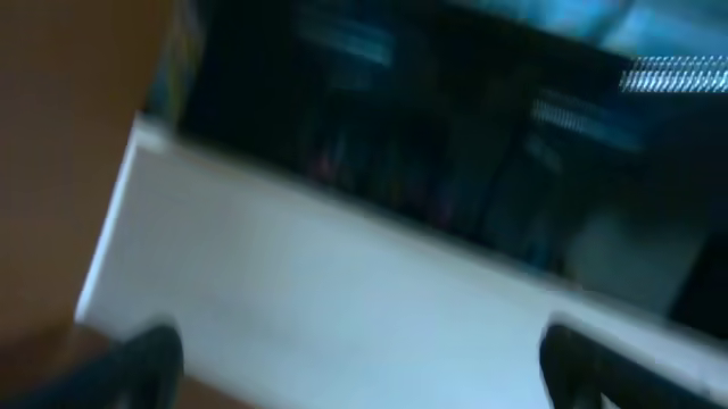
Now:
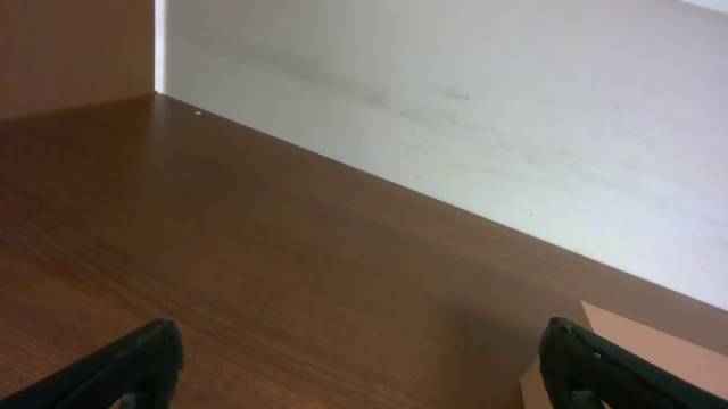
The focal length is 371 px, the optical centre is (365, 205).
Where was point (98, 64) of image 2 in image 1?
[21, 299]
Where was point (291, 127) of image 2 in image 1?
[207, 358]
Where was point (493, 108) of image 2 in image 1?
[388, 357]
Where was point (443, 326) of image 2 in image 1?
out of view
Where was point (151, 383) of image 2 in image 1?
on the gripper
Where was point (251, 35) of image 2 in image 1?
[183, 275]
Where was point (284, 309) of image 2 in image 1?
out of view
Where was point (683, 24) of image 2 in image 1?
[520, 306]
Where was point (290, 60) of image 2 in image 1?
[215, 299]
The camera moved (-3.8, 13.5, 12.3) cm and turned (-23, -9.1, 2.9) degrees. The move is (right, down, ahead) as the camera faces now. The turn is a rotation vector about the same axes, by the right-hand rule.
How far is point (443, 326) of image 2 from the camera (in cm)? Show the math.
In image 1: out of view, so can't triangulate
Depth by eye ≈ 36.3 cm
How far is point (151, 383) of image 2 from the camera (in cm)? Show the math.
In image 1: it moves with the camera, so can't triangulate
Depth by eye ≈ 8.3 cm
